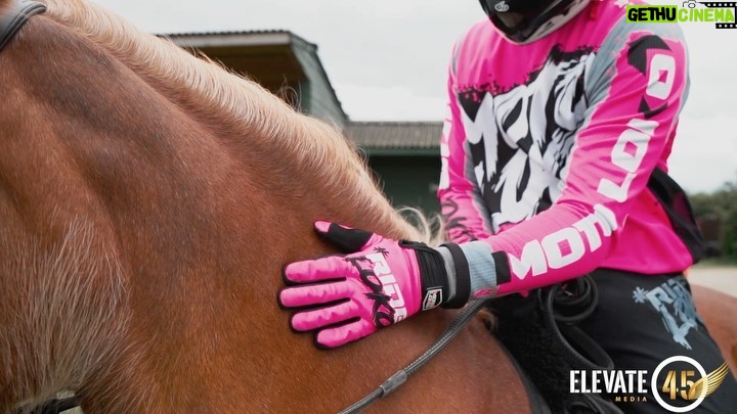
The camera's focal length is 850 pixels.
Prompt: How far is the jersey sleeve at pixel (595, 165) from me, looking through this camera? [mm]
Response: Roughly 1199 mm.

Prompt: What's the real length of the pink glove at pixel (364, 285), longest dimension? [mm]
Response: Roughly 240 mm.

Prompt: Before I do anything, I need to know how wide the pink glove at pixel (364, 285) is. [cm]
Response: Roughly 13.3 cm.

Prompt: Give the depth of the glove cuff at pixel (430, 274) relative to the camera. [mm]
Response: Roughly 1118 mm.

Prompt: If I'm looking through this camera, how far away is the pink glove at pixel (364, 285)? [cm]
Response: Roughly 108.4 cm.

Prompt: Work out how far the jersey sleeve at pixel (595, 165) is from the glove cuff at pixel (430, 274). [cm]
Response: Roughly 29.2 cm.

